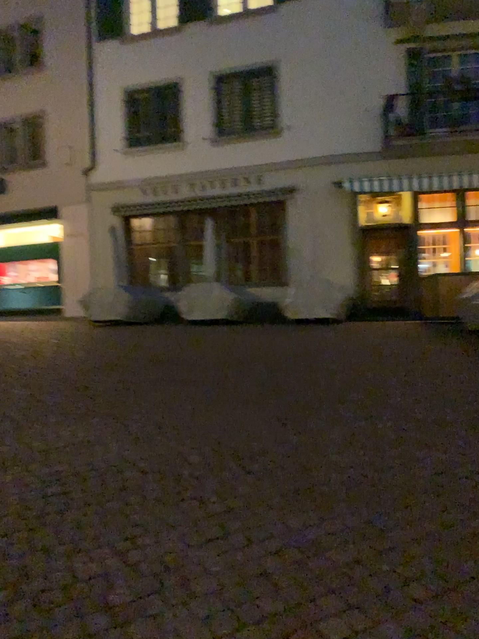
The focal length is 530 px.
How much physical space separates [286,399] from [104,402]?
1.66 metres

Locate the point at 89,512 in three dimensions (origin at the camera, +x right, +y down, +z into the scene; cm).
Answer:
(-75, 101, 268)

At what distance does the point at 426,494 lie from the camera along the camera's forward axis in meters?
2.75

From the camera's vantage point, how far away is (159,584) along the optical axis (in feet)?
6.77

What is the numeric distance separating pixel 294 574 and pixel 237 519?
20.3 inches

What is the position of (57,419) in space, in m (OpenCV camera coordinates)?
(-1.49, 0.88, 4.38)

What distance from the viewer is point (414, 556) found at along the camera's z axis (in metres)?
2.19

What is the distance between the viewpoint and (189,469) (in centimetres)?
320

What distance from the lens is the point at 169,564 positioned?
2199 millimetres

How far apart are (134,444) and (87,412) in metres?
1.06

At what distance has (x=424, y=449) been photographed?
340 cm

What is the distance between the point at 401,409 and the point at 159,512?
2.39 metres

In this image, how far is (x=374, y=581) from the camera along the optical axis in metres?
2.04

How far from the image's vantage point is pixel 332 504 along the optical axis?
2678 millimetres

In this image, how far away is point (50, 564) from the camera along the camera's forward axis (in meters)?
2.23

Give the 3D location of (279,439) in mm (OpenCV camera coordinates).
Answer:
(285, 883, 3699)

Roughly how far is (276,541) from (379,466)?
1.03m
